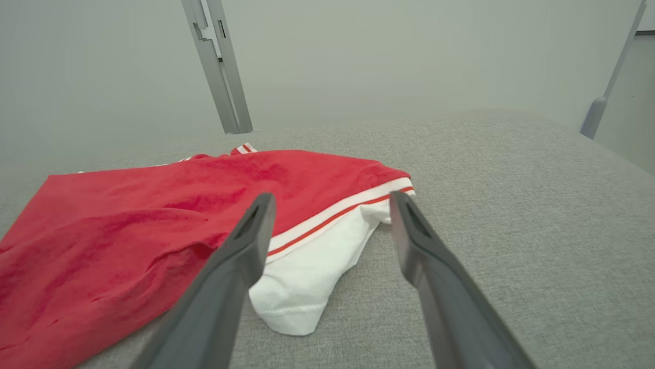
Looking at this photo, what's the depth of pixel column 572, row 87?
Around 74.4cm
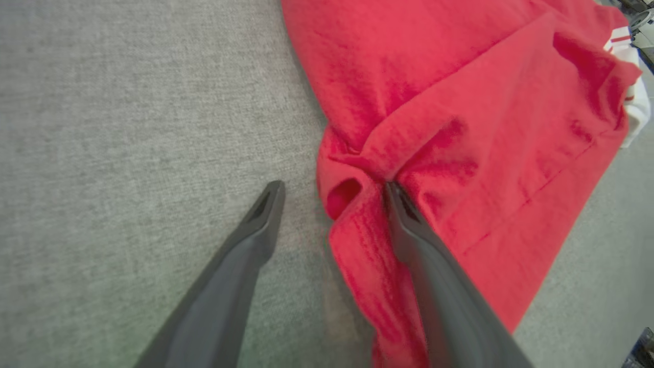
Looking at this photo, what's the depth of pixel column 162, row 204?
Around 8.2cm
